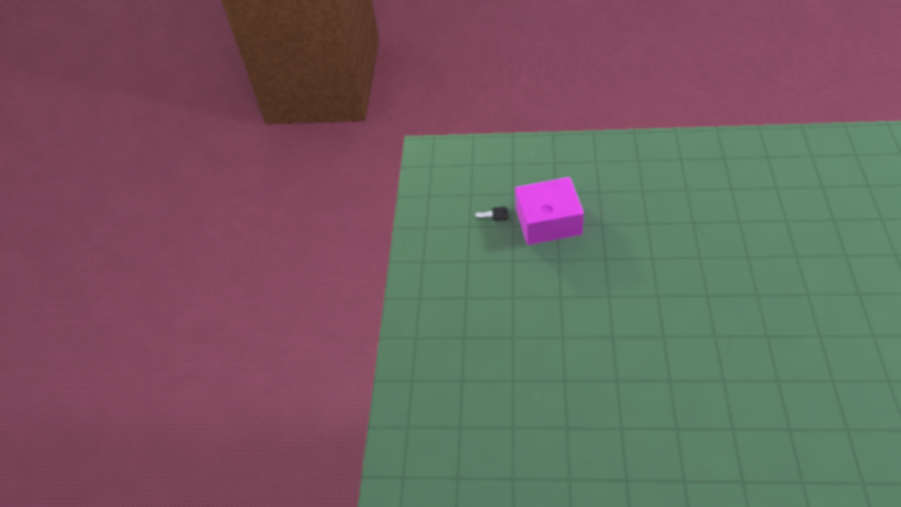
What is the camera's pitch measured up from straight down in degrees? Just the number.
39
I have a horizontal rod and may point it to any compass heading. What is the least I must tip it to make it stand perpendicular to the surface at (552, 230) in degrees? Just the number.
0
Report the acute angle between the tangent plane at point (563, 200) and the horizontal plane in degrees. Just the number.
0
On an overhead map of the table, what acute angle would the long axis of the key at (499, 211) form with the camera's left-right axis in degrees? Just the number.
0
